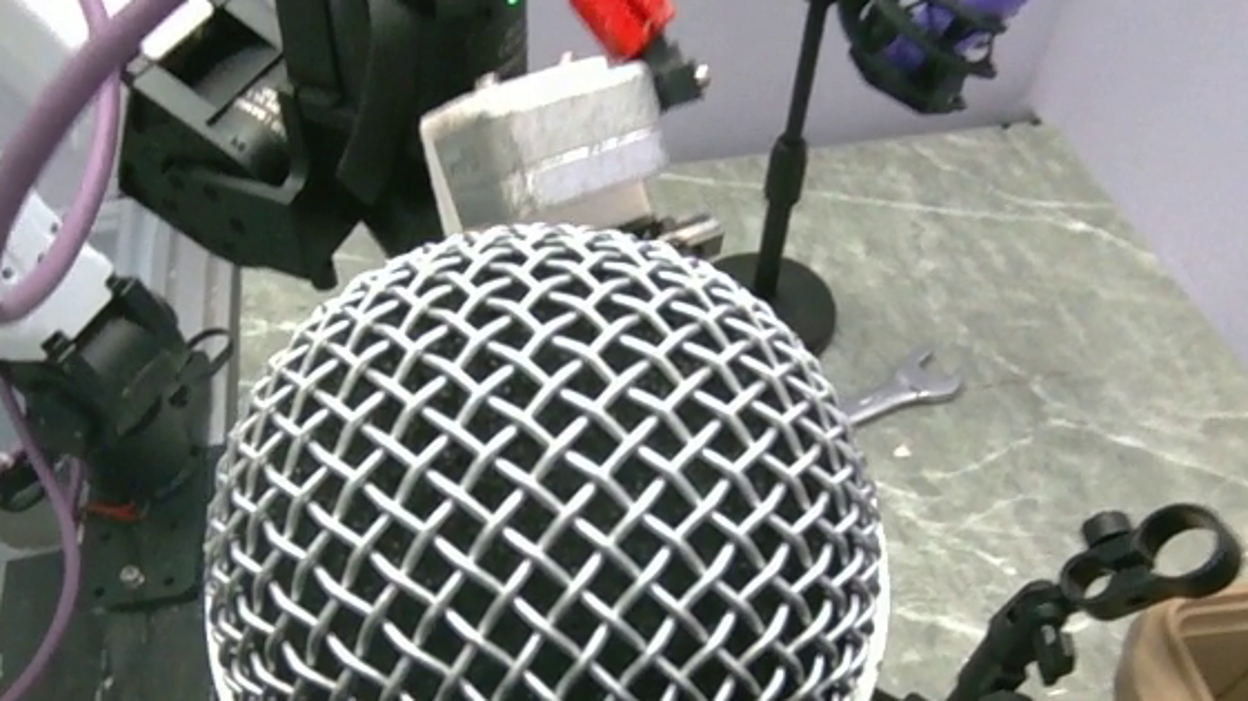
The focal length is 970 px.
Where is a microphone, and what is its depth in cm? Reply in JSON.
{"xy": [546, 566], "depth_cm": 6.3}
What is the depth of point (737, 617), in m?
0.066
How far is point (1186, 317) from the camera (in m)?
0.718
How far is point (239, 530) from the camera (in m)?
0.074
